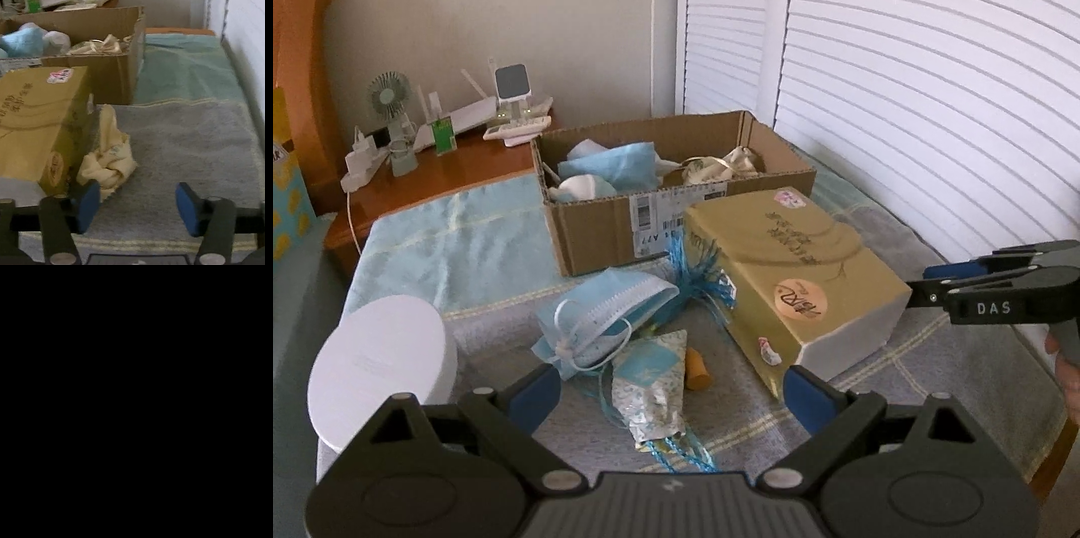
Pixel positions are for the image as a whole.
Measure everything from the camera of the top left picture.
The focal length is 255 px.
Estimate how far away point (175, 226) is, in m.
0.168
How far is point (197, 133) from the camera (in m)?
0.228
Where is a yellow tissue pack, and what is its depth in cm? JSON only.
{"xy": [21, 132], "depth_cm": 16.3}
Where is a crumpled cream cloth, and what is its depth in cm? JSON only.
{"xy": [110, 163], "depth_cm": 18.9}
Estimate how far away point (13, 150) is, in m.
0.152
